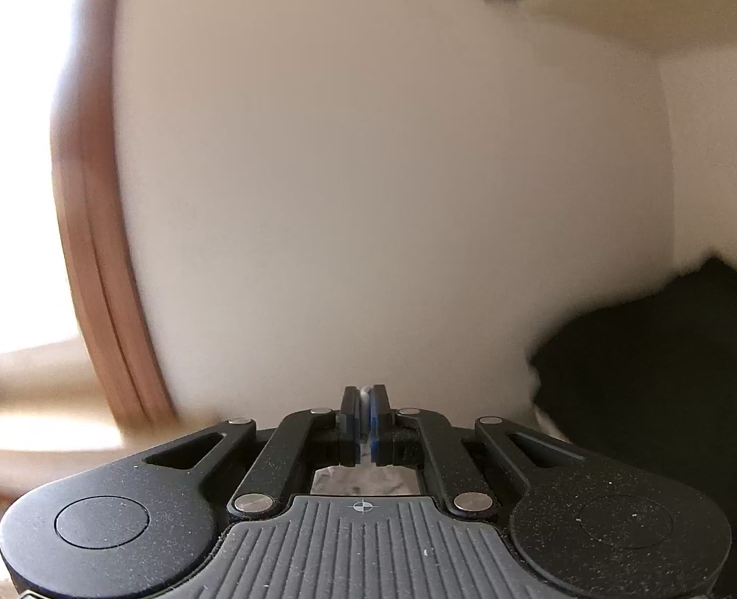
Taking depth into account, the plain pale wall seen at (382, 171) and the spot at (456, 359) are 18.1 centimetres apart.
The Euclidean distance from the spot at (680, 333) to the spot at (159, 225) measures 42.3 centimetres.
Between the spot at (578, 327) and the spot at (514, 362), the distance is 9.0 centimetres.
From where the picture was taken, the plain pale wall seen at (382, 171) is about 28.8 centimetres away.
